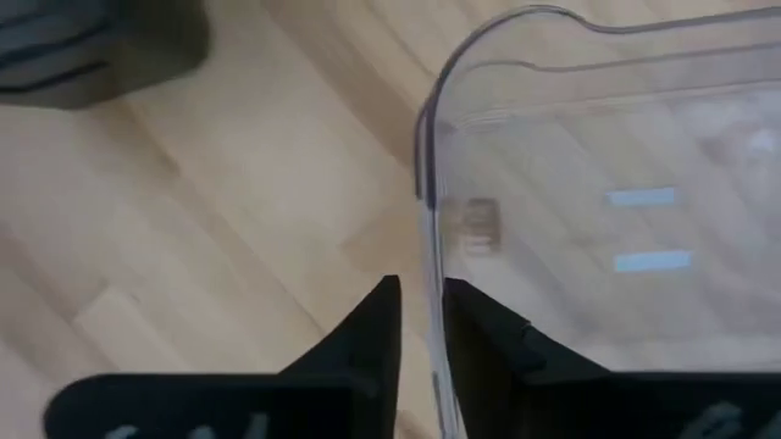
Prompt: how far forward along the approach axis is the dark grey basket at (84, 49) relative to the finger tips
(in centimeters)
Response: 9

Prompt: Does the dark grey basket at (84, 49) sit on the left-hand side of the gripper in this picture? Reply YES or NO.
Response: YES

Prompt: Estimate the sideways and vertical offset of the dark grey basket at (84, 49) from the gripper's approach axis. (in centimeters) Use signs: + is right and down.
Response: -14, -7

